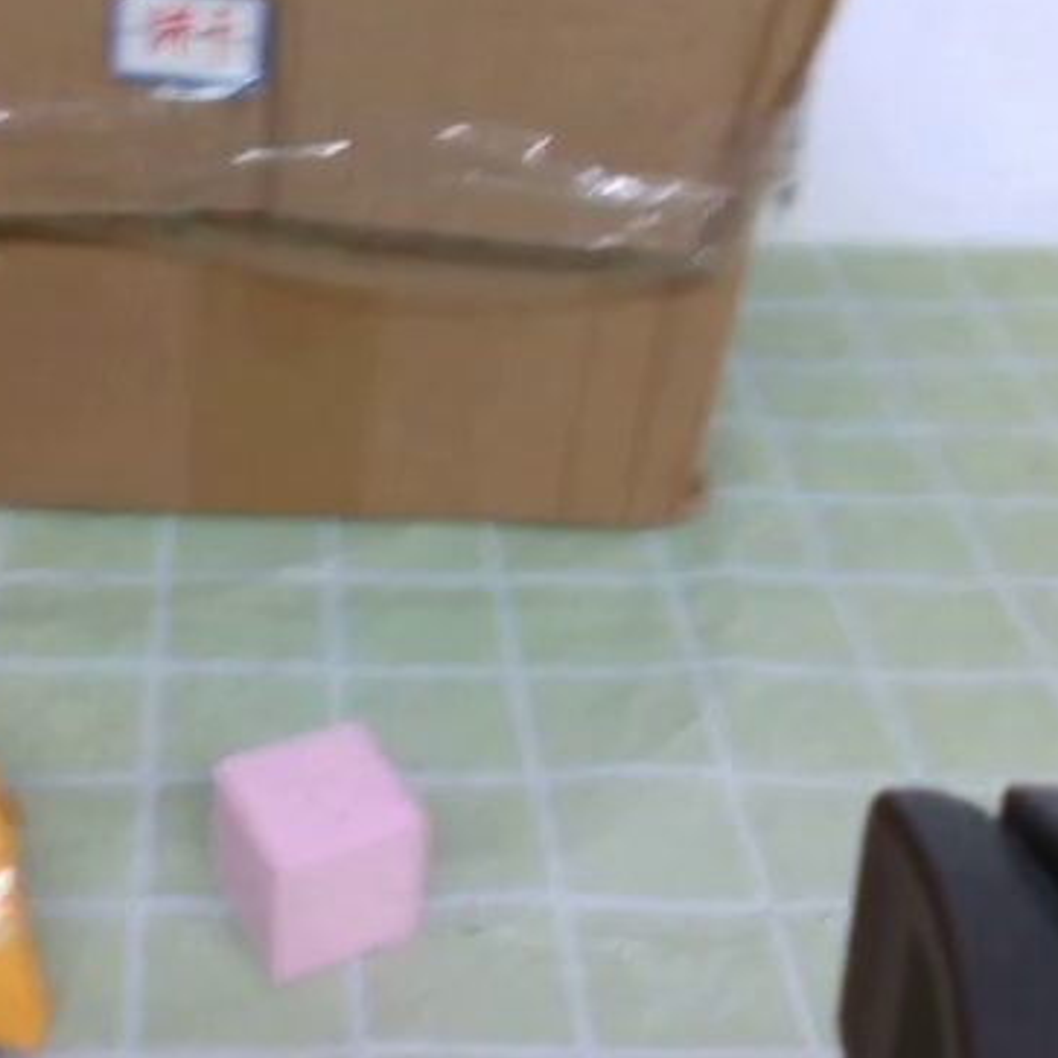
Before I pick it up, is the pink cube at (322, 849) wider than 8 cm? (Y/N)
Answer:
N
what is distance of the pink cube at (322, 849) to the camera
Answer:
Roughly 36.7 cm from the viewpoint.
